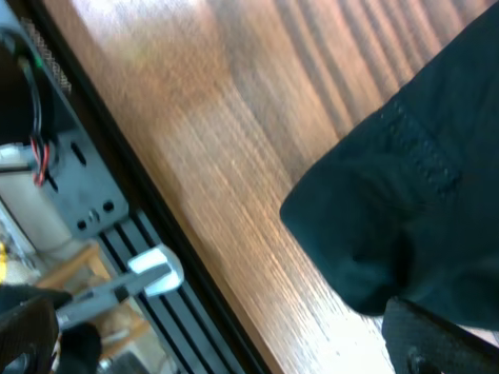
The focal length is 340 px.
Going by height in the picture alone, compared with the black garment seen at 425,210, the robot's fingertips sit lower.
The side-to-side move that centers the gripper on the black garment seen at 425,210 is 8.0 centimetres right.
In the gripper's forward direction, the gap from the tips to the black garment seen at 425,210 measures 4.9 centimetres.
